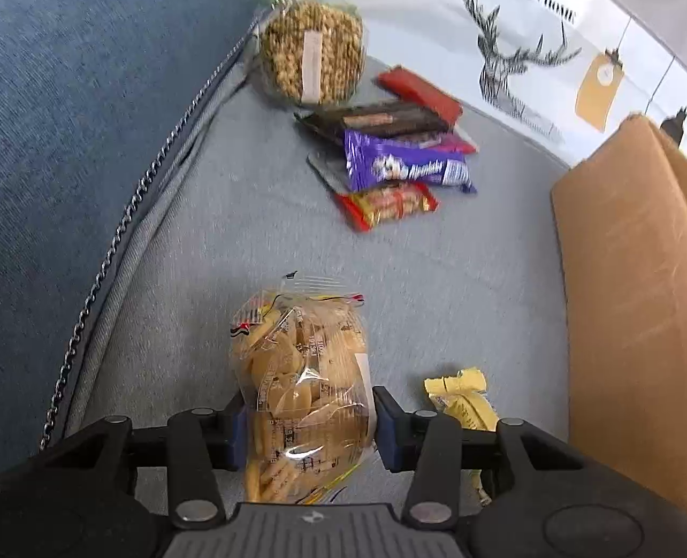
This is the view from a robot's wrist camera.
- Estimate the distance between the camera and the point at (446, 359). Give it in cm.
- 22.6 cm
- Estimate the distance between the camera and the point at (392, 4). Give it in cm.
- 38.1 cm
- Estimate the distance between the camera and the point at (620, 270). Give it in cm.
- 24.0 cm
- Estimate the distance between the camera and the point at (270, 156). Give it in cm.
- 25.1 cm
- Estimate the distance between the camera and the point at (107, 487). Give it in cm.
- 5.7 cm
